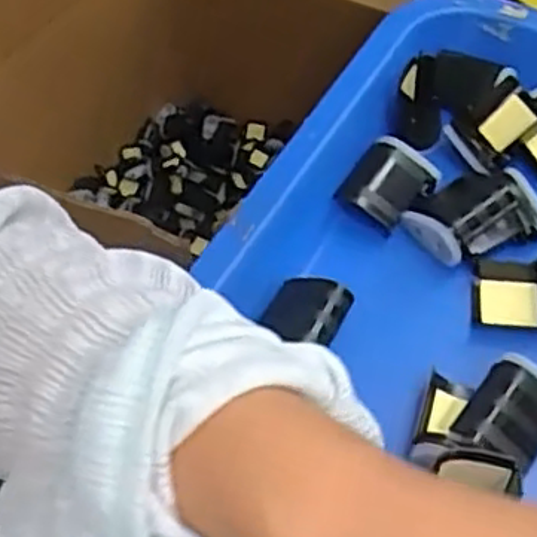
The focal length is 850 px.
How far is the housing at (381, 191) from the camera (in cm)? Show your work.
Edge pixels: (415, 149), (364, 218)
True span ≈ 4.0 cm
Span in the image = √((415 − 364)² + (218 − 149)²) = 86 px
Depth = focal length × true span / span in the image = 850 × 4.0 / 86 = 39.5 cm
